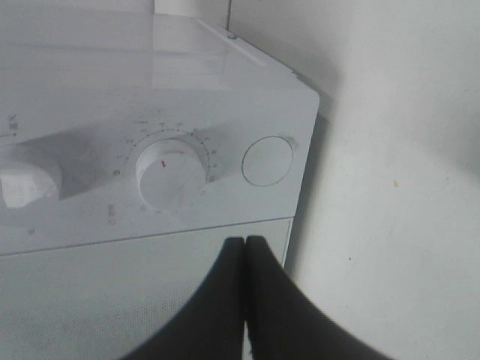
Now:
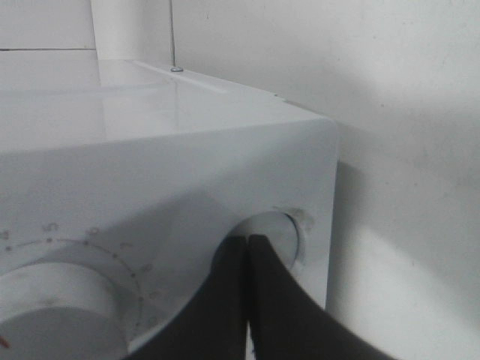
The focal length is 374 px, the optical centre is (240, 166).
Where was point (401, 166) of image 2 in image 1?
[348, 121]
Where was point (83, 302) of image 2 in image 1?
[191, 157]
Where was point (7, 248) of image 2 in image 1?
[162, 130]
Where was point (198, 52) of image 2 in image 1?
[247, 23]
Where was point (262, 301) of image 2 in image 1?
on the gripper
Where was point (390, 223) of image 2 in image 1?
[339, 150]
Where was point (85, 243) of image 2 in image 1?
[191, 134]
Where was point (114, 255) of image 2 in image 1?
[202, 142]
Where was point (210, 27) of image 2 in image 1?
[258, 7]
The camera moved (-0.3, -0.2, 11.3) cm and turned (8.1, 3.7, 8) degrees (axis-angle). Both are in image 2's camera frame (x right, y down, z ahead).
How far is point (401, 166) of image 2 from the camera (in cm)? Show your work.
Same point in image 1: (348, 121)
Lens distortion: small
With the camera's turn undone = (348, 121) rotated by (-8.1, -3.7, -8) degrees = (318, 162)
Parallax in x = 318 - 401 = -83 px
Pixels from centre = 318 - 240 = 78 px
Depth = (focal length · move right - pixels from centre · move ahead) / parallax = (374 · (-0.3) - 78 · 11.3) / (-83) = (-112.2 - 881.4) / (-83) = -993.6 / (-83) = 12.0 cm
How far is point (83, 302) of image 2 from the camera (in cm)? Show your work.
Same point in image 1: (191, 157)
Lens distortion: small
With the camera's turn undone = (191, 157) rotated by (-8.1, -3.7, -8) degrees = (169, 219)
Parallax in x = 169 - 83 = 86 px
Pixels from centre = 169 - 240 = -71 px
Depth = (focal length · move right - pixels from centre · move ahead) / parallax = (374 · (-0.3) - (-71) · 11.3) / 86 = (-112.2 - (-802.3)) / 86 = 690.1 / 86 = 8.0 cm
